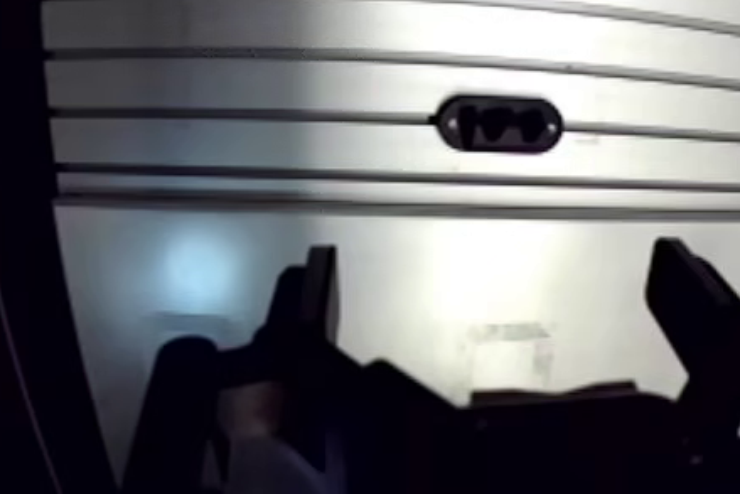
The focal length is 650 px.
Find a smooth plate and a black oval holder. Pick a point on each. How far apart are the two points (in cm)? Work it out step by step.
Smooth plate: pixel (396, 265), depth ~ 55.6 cm
Black oval holder: pixel (501, 123), depth ~ 50.2 cm
Gap across the image ~ 14.3 cm
Depth gap = 55.6 - 50.2 = 5.4 cm
Straight-line distance = sqrt(gap across the image**2 + depth gap**2) = sqrt(14.3**2 + 5.4**2) = 15.3 cm
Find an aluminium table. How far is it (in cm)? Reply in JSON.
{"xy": [344, 27], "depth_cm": 48.8}
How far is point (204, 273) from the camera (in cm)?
54.8
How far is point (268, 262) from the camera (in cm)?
54.9
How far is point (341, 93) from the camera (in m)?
0.508
